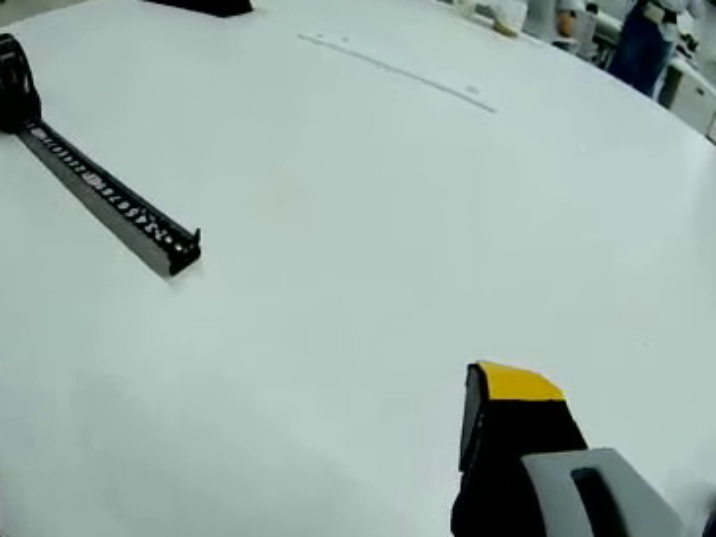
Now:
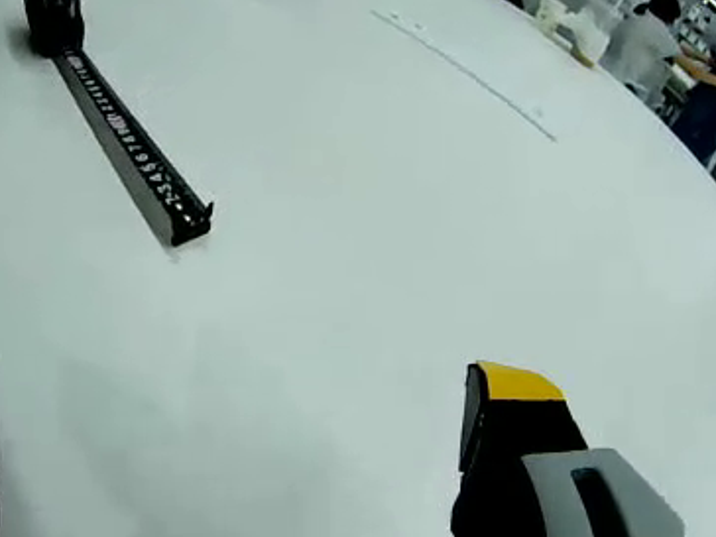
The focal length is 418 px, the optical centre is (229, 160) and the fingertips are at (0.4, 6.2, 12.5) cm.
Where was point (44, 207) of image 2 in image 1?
[42, 265]
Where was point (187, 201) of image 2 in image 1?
[175, 233]
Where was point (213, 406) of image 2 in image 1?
[220, 422]
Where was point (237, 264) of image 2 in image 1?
[230, 285]
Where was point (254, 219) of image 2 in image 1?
[237, 242]
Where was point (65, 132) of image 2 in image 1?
[43, 196]
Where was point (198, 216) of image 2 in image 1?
[188, 244]
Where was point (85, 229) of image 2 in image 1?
[78, 277]
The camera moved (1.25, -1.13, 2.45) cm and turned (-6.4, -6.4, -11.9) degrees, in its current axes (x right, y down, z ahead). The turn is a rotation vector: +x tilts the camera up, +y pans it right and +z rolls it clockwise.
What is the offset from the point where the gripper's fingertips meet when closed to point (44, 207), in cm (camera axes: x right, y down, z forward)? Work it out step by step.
Match in image 1: (42, 265)
Lens distortion: too large to triangulate
Depth ≈ 22.8 cm
Right of the camera ≈ -10.9 cm
Down from the camera ≈ 2.7 cm
From the fingertips = (right, down, depth) - fingertips = (-10.9, 2.7, 22.8) - (0.4, 6.2, 12.5) = (-11.3, -3.5, 10.3) cm
Between the fingers? no
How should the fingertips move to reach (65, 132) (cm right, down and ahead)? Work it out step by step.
Match in image 1: (43, 196)
Lens distortion: too large to triangulate
Depth ≈ 27.5 cm
Right of the camera ≈ -11.4 cm
Down from the camera ≈ -2.0 cm
From the fingertips = (right, down, depth) - fingertips = (-11.4, -2.0, 27.5) - (0.4, 6.2, 12.5) = (-11.8, -8.2, 15.0) cm
Between the fingers? no
